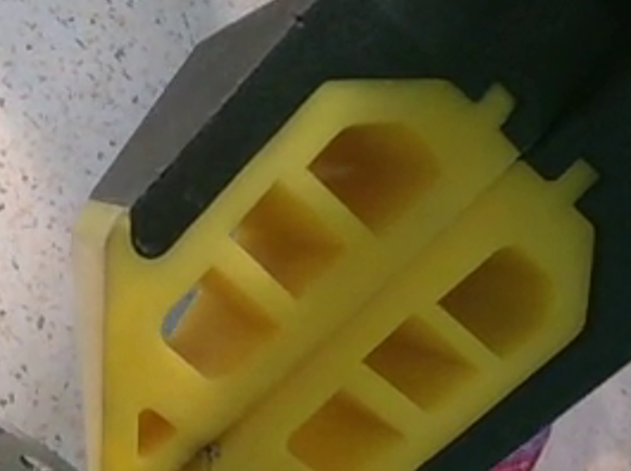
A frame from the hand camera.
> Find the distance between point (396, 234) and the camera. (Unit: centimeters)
around 9.9 cm
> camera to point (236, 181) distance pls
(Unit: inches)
around 3.8 in
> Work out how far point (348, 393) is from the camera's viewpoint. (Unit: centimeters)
around 10.5 cm
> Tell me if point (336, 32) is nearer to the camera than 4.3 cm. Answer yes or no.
no
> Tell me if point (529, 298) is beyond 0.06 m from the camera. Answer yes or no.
yes
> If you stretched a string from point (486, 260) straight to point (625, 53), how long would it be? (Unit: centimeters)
around 2.5 cm
